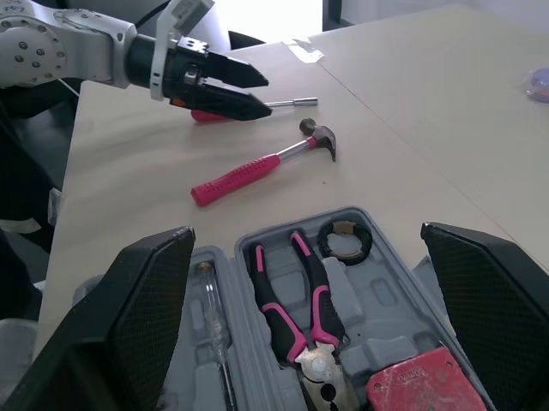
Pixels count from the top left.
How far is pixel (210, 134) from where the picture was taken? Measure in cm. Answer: 43.0 cm
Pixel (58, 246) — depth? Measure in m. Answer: 0.316 m
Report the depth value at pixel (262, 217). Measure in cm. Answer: 31.8 cm
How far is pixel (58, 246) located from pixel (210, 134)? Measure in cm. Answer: 21.2 cm
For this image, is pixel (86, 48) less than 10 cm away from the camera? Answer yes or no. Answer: No
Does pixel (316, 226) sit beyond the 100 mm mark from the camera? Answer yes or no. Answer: Yes
